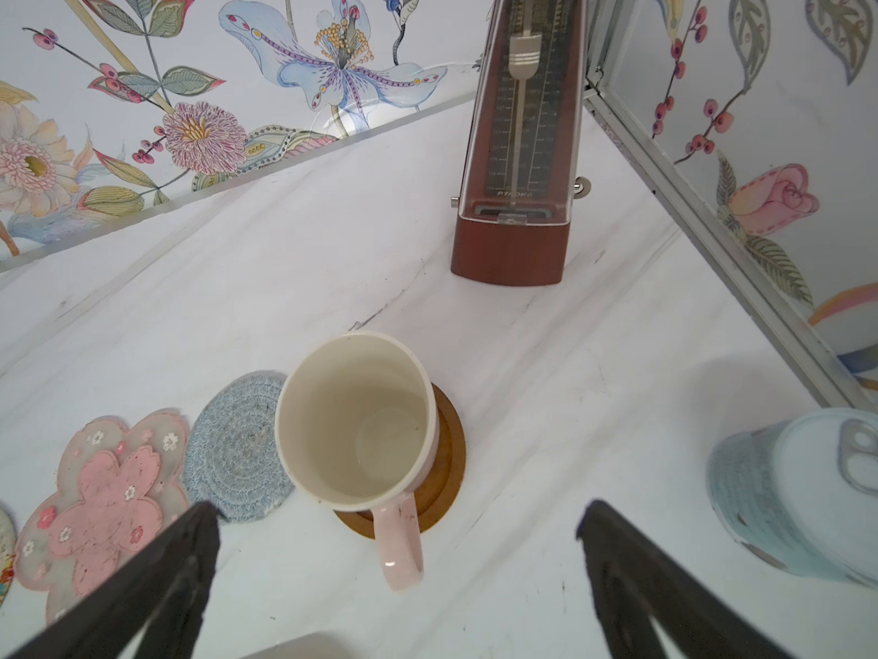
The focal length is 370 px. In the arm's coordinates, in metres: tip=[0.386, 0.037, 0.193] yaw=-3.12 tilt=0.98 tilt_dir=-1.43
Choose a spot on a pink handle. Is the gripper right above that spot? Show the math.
Pink handle: at (396, 529)
Where the gripper would land: (439, 523)
Error right in the picture ≈ -0.014 m
Error up in the picture ≈ -0.003 m
Picture right, in the arm's axes = (cos(yaw), sin(yaw)) = (cos(-3.12), sin(-3.12)) = (-1.000, -0.022)
Picture up, in the arm's axes = (-sin(yaw), cos(yaw)) = (0.022, -1.000)
Move = error right × picture right + error up × picture up = -0.014 × (-1.000, -0.022) + (-0.003) × (0.022, -1.000) = (0.014, 0.003) m
Goal = tip + move = (0.386, 0.037) + (0.014, 0.003) = (0.400, 0.040) m
Distance to move = √(0.014² + 0.003²) = 0.014 m
Lined up (within 0.02 m)? 0.014 < 0.02, so yes
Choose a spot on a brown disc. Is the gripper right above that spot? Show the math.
Brown disc: at (436, 492)
Where the gripper would land: (439, 523)
Error right in the picture ≈ -0.001 m
Error up in the picture ≈ 0.017 m
Picture right, in the arm's axes = (cos(yaw), sin(yaw)) = (cos(-3.12), sin(-3.12)) = (-1.000, -0.022)
Picture up, in the arm's axes = (-sin(yaw), cos(yaw)) = (0.022, -1.000)
Move = error right × picture right + error up × picture up = -0.001 × (-1.000, -0.022) + 0.017 × (0.022, -1.000) = (0.001, -0.017) m
Goal = tip + move = (0.386, 0.037) + (0.001, -0.017) = (0.387, 0.020) m
Distance to move = √(0.001² + (-0.017)²) = 0.017 m
Lined up (within 0.02 m)? 0.017 < 0.02, so yes
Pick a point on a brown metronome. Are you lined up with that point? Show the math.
Brown metronome: at (521, 186)
Where the gripper would land: (439, 523)
Error right in the picture ≈ 0.074 m
Error up in the picture ≈ 0.188 m
Picture right, in the arm's axes = (cos(yaw), sin(yaw)) = (cos(-3.12), sin(-3.12)) = (-1.000, -0.022)
Picture up, in the arm's axes = (-sin(yaw), cos(yaw)) = (0.022, -1.000)
Move = error right × picture right + error up × picture up = 0.074 × (-1.000, -0.022) + 0.188 × (0.022, -1.000) = (-0.070, -0.190) m
Goal = tip + move = (0.386, 0.037) + (-0.070, -0.190) = (0.316, -0.153) m
Distance to move = √((-0.070)² + (-0.190)²) = 0.202 m
Lined up (within 0.02 m)? 0.202 ≥ 0.02, so no
